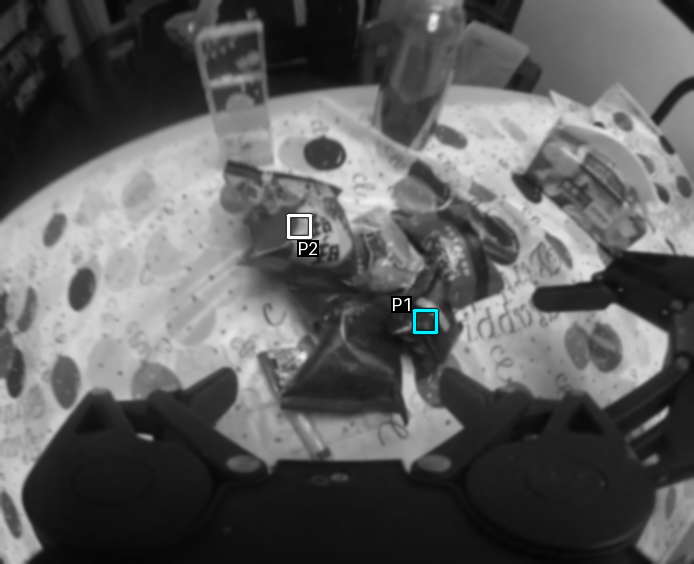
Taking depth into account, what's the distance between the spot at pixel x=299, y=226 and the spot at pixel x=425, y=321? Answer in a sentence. My estimate is 9.8 centimetres.
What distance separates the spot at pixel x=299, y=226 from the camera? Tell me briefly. Roughly 19.7 centimetres from the viewpoint.
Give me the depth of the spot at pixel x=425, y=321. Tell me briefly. 19.6 centimetres or so.
